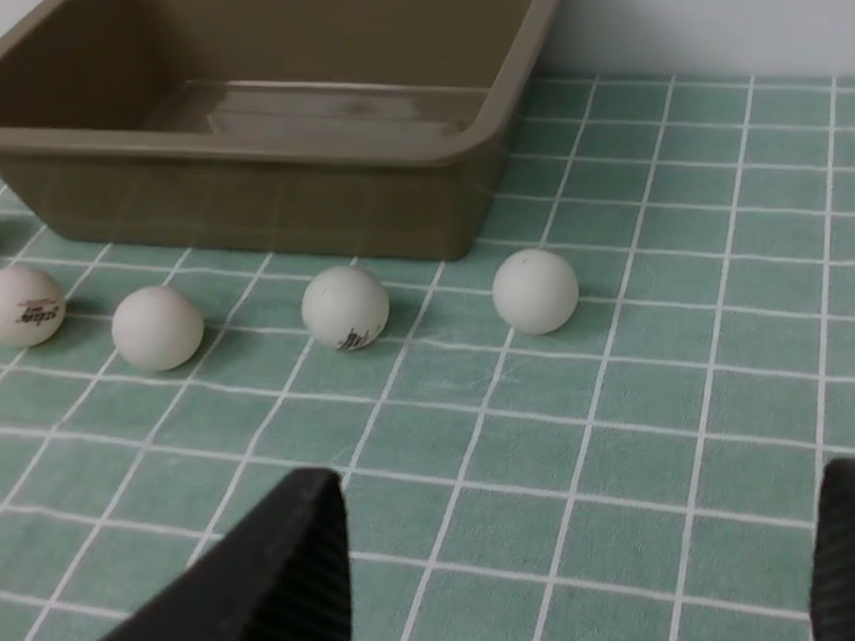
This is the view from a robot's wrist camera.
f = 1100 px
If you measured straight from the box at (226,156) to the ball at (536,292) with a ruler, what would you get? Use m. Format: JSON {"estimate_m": 0.157}
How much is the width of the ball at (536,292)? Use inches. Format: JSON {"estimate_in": 1.6}
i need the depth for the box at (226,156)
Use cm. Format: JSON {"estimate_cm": 51.1}
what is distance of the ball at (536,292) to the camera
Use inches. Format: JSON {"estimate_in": 19.7}
